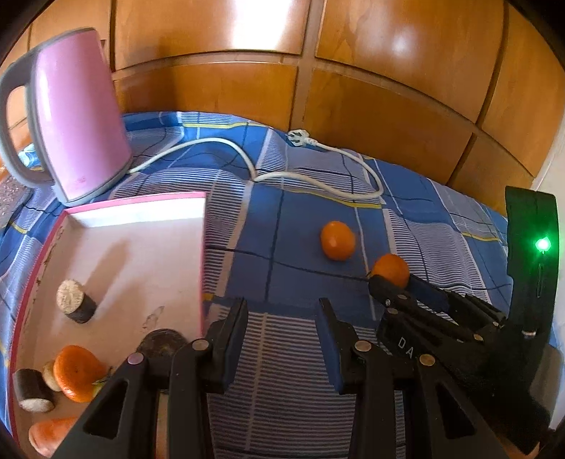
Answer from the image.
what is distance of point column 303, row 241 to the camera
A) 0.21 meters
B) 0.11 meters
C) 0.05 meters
A

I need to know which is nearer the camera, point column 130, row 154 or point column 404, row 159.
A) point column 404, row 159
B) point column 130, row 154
B

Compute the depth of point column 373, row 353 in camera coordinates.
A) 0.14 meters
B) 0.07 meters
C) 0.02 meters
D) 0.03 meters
B

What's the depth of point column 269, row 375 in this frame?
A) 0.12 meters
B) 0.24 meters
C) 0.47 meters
A

